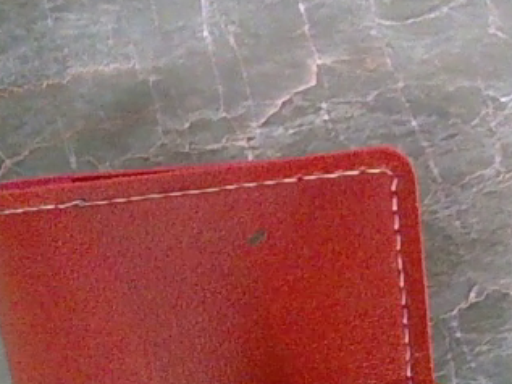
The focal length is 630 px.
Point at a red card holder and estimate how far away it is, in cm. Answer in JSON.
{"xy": [173, 300], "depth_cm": 10.0}
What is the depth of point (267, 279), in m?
0.099
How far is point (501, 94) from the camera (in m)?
0.130
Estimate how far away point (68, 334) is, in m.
0.102
